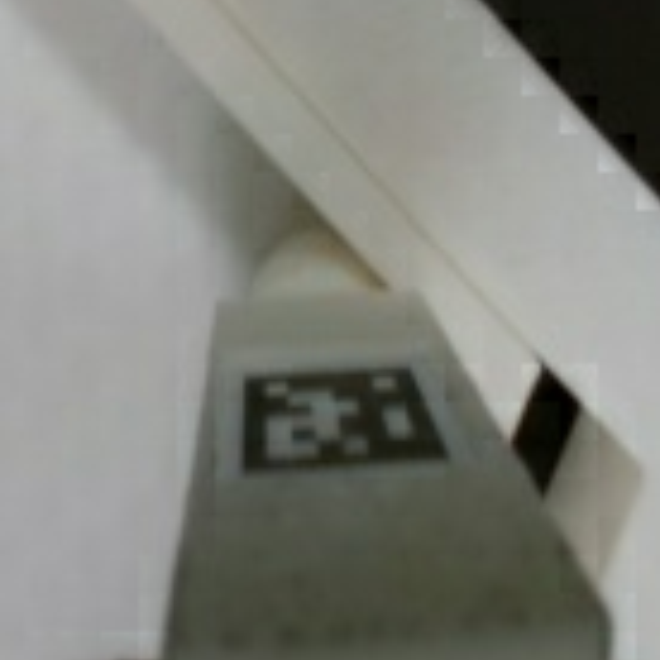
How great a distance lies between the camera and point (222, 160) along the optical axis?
13.8cm

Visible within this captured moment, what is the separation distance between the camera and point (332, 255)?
12.7 cm

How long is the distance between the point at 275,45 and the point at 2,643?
0.091m

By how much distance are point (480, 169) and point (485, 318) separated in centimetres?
1.3

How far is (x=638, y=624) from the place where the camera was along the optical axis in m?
0.119

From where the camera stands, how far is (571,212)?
114mm

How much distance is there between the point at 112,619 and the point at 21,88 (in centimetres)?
6.0

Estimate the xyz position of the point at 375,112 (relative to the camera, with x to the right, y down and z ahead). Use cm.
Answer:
(0.7, -1.8, 11.2)

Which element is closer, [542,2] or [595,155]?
[595,155]

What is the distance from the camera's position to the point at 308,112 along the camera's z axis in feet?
0.369

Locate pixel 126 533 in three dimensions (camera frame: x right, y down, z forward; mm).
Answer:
(-40, 22, 146)

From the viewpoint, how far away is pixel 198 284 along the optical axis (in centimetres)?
14.1

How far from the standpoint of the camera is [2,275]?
14.1 centimetres

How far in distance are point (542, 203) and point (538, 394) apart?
1.31 inches

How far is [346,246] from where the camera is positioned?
0.419ft

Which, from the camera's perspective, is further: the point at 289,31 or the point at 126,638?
the point at 126,638

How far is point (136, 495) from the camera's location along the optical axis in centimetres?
14.6

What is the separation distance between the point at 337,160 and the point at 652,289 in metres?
0.048

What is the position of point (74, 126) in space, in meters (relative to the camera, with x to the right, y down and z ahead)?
(-0.047, -0.021, 0.138)

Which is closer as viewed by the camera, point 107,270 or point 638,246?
point 638,246

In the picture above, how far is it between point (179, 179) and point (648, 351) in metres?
0.081
